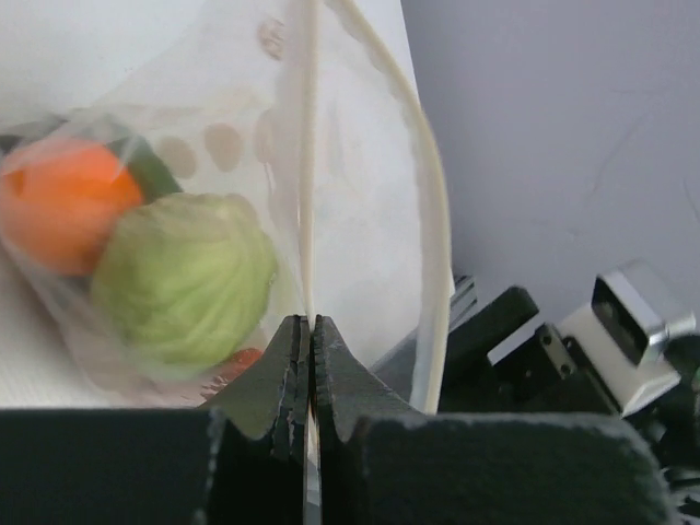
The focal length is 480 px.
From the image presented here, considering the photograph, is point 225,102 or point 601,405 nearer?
point 601,405

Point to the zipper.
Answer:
(306, 165)

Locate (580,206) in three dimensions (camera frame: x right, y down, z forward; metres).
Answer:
(0.311, -0.077, 0.664)

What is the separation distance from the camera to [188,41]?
399 mm

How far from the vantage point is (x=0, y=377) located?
0.278m

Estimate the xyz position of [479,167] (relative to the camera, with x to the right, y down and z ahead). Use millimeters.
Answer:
(188, -139, 710)

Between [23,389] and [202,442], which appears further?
[23,389]

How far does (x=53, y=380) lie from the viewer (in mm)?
301

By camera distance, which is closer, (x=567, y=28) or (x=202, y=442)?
(x=202, y=442)

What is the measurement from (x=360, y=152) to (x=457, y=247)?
30.1 cm

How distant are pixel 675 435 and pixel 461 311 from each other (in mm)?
497

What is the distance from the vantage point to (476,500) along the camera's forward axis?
1.19 inches

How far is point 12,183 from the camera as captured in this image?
0.254 meters

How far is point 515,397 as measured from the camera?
30.2 cm

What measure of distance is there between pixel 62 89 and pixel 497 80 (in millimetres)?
529

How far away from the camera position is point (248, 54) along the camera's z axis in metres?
0.424

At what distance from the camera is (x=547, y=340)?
29.4cm

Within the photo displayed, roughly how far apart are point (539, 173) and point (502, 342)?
1.417 feet
